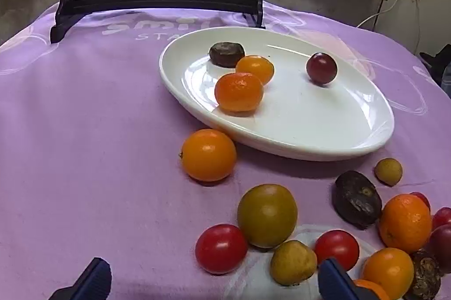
> How far is the white plate at <371, 128> from where the picture was taken, in cm? Return JSON.
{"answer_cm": 24.4}
> How far is the small yellow-green fruit at <293, 262> from where the picture was taken, in cm? Return JSON.
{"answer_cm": 14.4}
> How far is the purple cloth at <43, 163> from where the picture was taken, in cm? Return JSON.
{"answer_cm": 18.8}
> How far is the dark plum at <322, 68> from where the picture was taken, in cm? Return JSON.
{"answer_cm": 26.6}
> How far is the red tomato at <221, 249> from where the picture was taken, in cm? Return JSON.
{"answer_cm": 14.3}
> How wide do my fingers need to spread to hold the red tomato at <221, 249>, in cm? Return JSON.
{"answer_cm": 3.0}
